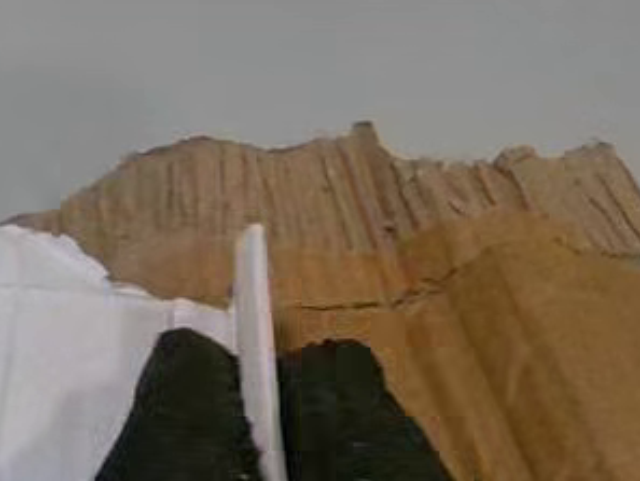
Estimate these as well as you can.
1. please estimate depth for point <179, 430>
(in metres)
0.074m
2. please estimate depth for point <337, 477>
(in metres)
0.073m
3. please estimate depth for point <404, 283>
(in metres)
0.133m
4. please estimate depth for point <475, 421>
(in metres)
0.105m
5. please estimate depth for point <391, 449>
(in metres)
0.078m
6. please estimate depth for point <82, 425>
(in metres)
0.100m
